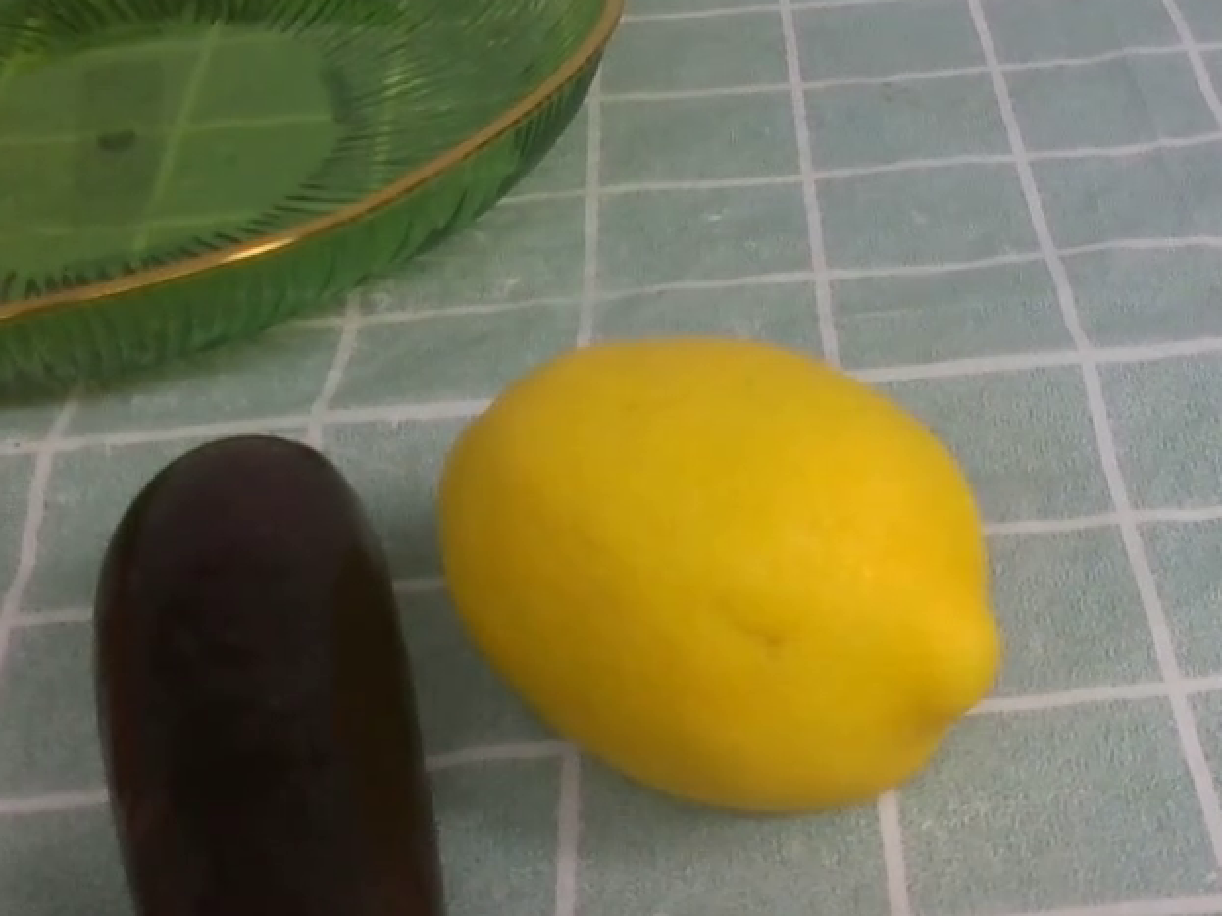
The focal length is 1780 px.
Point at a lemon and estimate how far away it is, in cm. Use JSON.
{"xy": [709, 518], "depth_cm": 23.6}
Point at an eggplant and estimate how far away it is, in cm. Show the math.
Pixel: (255, 695)
Opposite edges: (120, 848), (427, 796)
Apparent size = sqrt((427 - 120)^2 + (848 - 796)^2) = 311 px
Actual size ≈ 3.9 cm
Distance = focal length * actual size / apparent size = 1780 * 3.9 / 311 = 22.3 cm
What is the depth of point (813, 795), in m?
0.25
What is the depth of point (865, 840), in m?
0.27
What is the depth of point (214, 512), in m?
0.25
